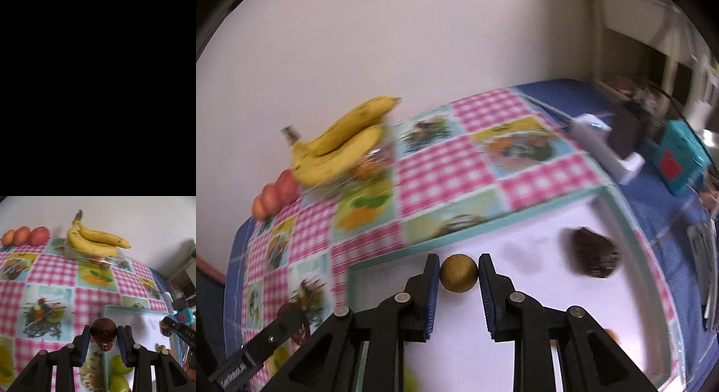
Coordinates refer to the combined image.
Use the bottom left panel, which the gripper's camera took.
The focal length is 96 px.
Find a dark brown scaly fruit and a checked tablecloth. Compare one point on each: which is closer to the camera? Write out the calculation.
Dark brown scaly fruit: at (103, 333), depth ~ 10.2 cm
Checked tablecloth: at (50, 274), depth ~ 19.6 cm
Depths: 10.2 < 19.6
Answer: dark brown scaly fruit
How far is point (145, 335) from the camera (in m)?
0.229
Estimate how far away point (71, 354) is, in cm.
6.6
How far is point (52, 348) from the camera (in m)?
0.136
